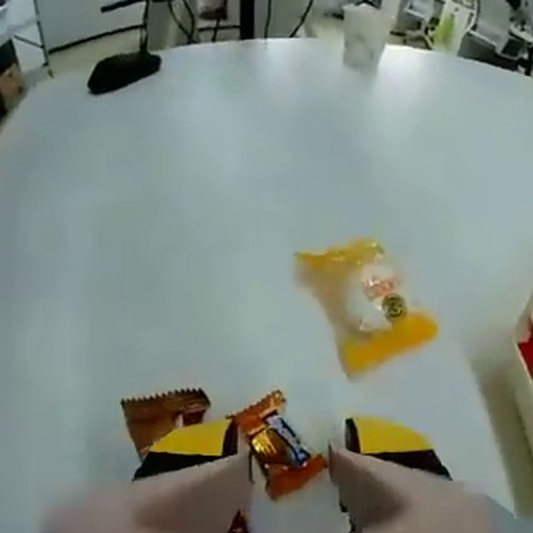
Someone behind the camera has a finger on the orange-wrapped candy located at <288, 465>. Should I tell them to slide it right or left to reach the brown snack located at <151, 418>?
left
Within the frame, could more equal-width items be lined up side by side to the right of the brown snack than to its left?
yes
